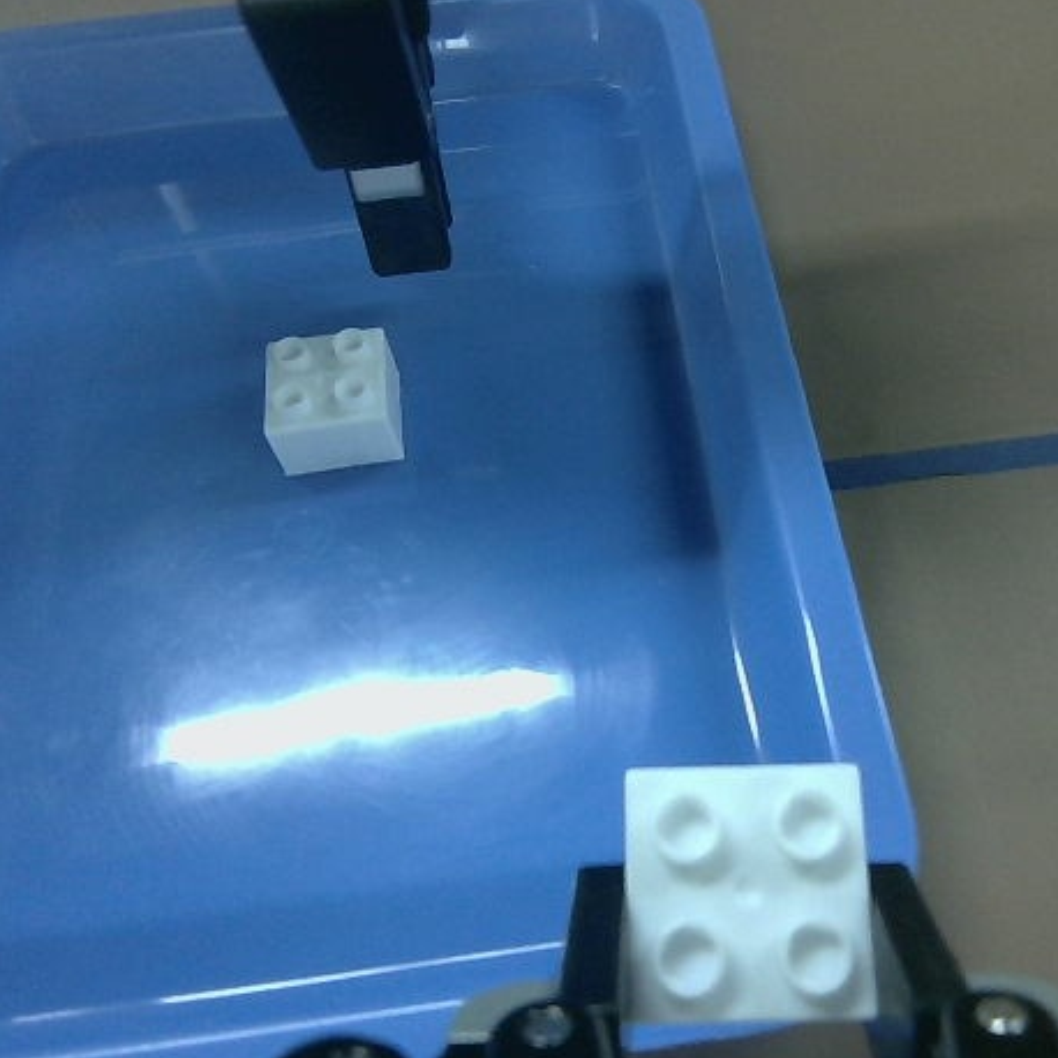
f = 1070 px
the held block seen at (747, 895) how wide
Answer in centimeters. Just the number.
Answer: 3.1
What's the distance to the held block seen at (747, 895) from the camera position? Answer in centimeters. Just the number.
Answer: 13.7
